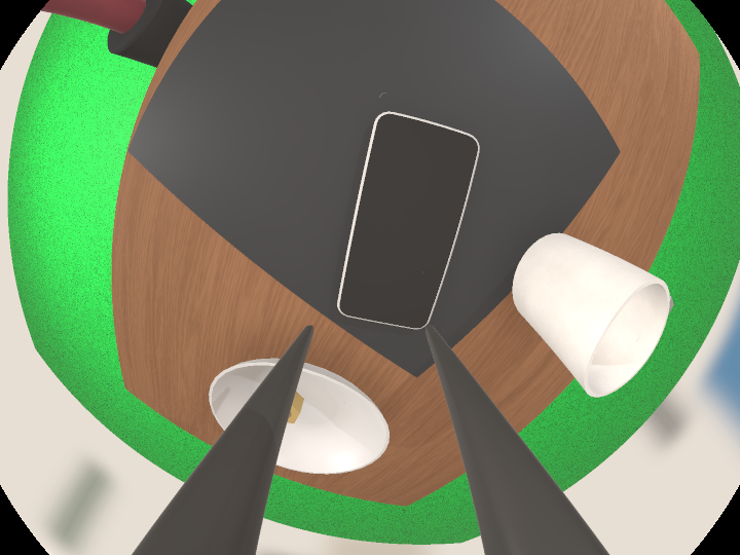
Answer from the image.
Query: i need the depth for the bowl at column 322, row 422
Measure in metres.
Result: Close to 0.266 m.
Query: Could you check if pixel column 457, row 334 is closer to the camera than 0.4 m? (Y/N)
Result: Y
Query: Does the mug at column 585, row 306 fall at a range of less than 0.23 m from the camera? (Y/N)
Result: Y
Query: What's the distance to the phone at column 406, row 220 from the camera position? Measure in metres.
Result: 0.178 m.
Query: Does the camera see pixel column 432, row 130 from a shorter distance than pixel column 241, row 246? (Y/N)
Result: Y
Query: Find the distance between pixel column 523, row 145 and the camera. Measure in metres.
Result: 0.161 m or so.
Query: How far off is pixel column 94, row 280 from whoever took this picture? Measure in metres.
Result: Approximately 1.147 m.
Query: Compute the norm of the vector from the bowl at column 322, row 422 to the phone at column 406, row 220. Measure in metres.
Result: Estimated: 0.236 m.
